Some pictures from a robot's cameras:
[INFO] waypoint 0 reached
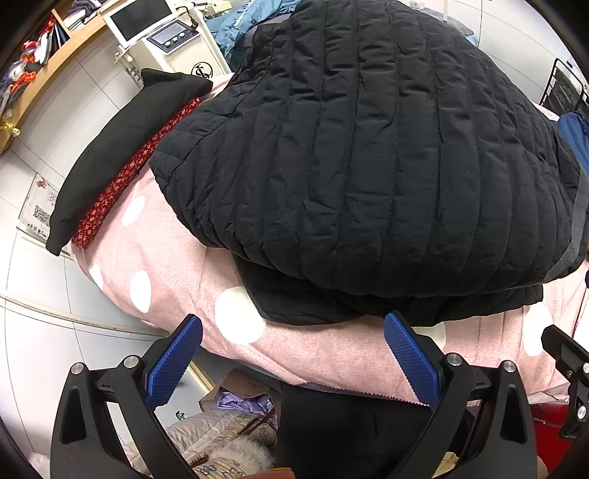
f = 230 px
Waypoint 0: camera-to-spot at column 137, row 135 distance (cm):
36.7
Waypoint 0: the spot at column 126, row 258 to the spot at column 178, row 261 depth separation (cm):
4.7
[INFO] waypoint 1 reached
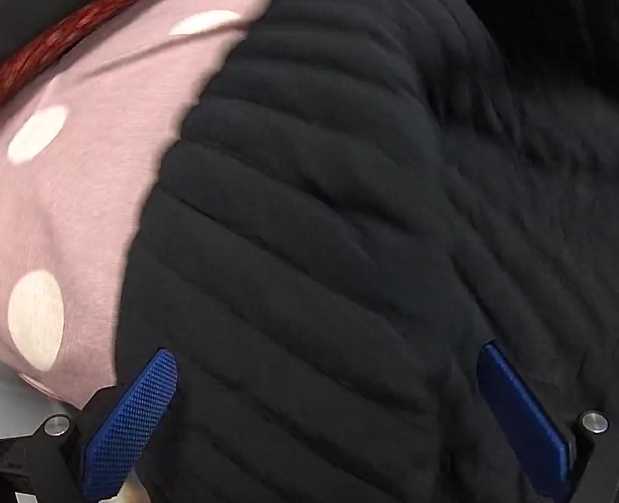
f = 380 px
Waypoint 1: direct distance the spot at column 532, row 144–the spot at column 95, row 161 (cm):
30.6
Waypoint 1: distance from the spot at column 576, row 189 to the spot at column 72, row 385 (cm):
34.4
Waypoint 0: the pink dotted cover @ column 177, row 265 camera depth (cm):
30.2
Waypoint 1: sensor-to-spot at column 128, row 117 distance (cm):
26.1
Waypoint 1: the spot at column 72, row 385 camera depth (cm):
20.0
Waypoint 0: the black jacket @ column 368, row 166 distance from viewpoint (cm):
11.5
